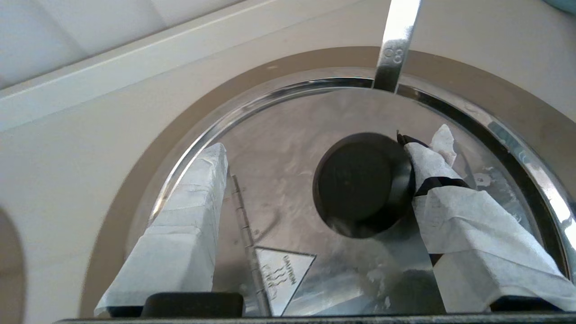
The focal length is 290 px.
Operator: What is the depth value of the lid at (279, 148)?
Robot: 19.9 cm
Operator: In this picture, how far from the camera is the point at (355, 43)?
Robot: 23.5 cm
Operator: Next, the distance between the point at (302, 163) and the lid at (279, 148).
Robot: 2.1 cm
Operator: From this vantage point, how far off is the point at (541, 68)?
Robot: 19.1 cm
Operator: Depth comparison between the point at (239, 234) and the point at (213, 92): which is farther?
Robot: the point at (213, 92)
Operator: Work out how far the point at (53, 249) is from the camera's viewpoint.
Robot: 19.7 cm
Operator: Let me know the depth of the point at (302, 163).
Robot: 19.0 cm
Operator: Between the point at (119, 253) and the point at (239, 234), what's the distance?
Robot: 7.9 cm
